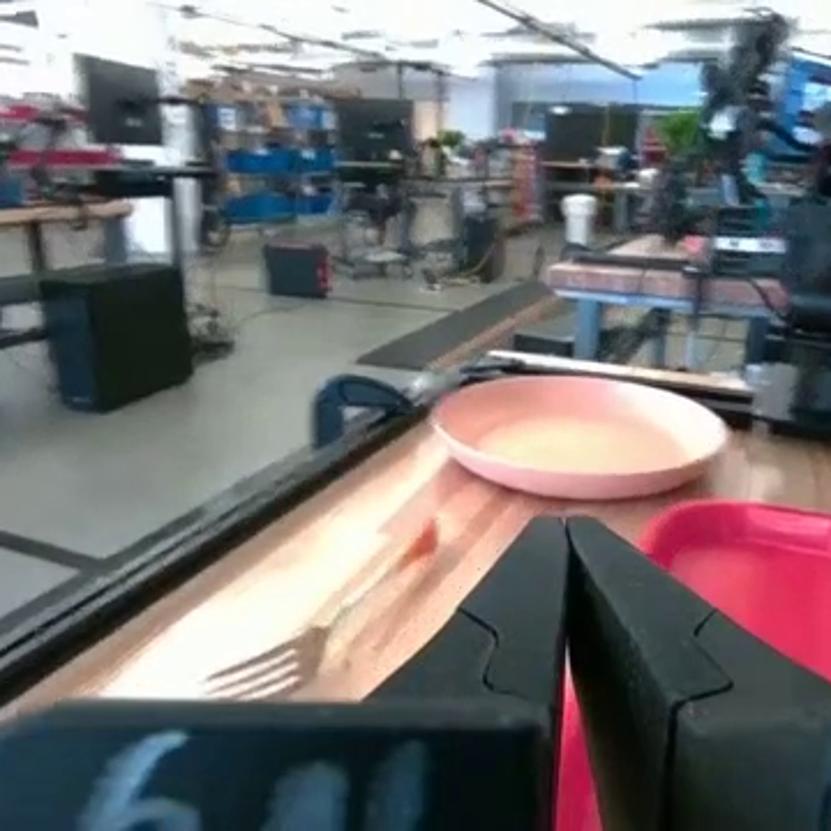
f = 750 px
In this wrist-cam shot, is the fork right of the fingers?
[A] Yes [B] No
-> B
Checking: how far is the fork from my camera right now?
[A] 78 millimetres [B] 171 millimetres [C] 822 millimetres [D] 375 millimetres
-> D
